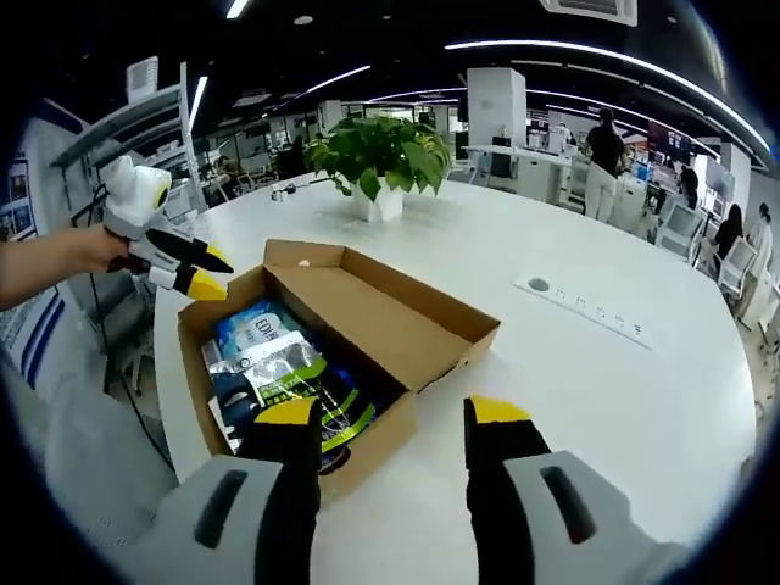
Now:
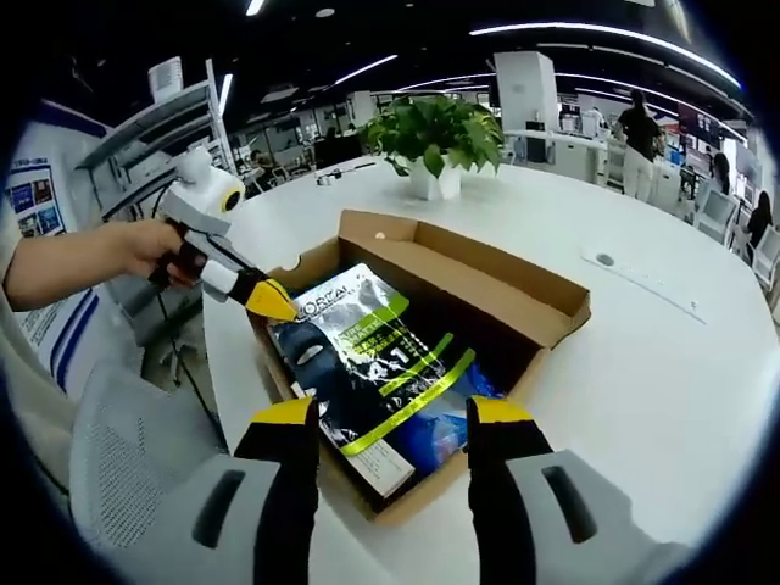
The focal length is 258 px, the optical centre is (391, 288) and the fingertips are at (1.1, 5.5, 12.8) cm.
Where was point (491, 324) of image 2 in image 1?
[369, 363]
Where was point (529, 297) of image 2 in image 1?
[438, 327]
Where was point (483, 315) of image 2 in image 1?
[362, 353]
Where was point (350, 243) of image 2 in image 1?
[270, 273]
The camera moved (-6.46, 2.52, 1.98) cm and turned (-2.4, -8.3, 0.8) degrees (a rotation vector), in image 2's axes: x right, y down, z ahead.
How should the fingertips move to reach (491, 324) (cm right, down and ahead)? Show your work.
In image 1: (369, 363)
Lens distortion: too large to triangulate
Depth by eye ≈ 18.6 cm
Right of the camera ≈ 7.7 cm
Down from the camera ≈ 2.8 cm
Offset = (right, down, depth) - fingertips = (7.7, 2.8, 18.6) - (1.1, 5.5, 12.8) = (6.6, -2.7, 5.8) cm
Is that point where the fingertips would close? no
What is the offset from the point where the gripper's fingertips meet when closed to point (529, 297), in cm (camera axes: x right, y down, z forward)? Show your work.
In image 1: (438, 327)
Lens distortion: too large to triangulate
Depth by eye ≈ 28.4 cm
Right of the camera ≈ 17.0 cm
Down from the camera ≈ 1.2 cm
Offset = (right, down, depth) - fingertips = (17.0, 1.2, 28.4) - (1.1, 5.5, 12.8) = (15.9, -4.3, 15.6) cm
Is that point where the fingertips would close? no
